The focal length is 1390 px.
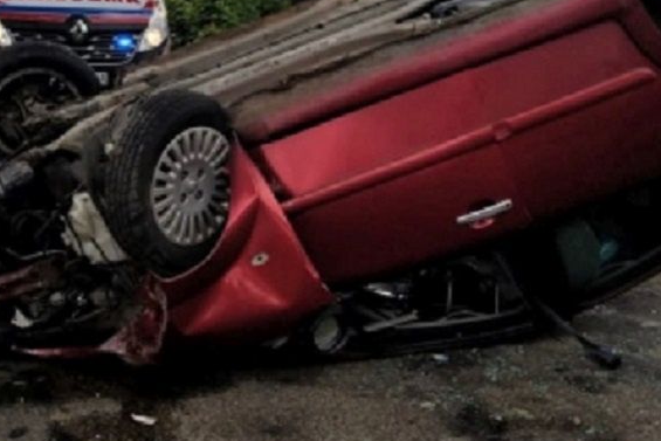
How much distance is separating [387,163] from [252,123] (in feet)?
1.63

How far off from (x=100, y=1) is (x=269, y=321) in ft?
23.3

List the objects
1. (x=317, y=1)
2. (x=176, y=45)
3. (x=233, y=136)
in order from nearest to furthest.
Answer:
(x=233, y=136) < (x=317, y=1) < (x=176, y=45)

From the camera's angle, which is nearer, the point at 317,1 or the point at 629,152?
the point at 629,152

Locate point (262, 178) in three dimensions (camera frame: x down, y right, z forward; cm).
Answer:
(-15, -23, 488)

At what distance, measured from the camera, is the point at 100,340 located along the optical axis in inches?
201

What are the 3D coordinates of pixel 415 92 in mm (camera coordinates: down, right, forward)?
(-454, 303, 4945)

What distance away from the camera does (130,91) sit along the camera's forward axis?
5875mm

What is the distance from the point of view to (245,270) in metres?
4.83

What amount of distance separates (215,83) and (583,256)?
158 cm

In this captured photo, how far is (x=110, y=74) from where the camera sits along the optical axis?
37.5 ft

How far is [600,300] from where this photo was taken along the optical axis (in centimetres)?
571

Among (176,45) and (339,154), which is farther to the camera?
(176,45)

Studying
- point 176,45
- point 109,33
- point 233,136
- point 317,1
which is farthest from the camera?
point 176,45

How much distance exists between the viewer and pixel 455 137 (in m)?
4.96

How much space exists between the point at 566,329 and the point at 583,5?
1.29 metres

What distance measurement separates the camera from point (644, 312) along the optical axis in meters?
6.16

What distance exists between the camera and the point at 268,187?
4.88 metres

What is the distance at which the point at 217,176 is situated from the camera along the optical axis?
4.77 m

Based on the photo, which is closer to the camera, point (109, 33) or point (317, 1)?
point (317, 1)

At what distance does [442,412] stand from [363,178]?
0.86 m

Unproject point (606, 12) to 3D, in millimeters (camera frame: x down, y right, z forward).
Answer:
(-753, 998, 4958)

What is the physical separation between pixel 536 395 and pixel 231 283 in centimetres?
118
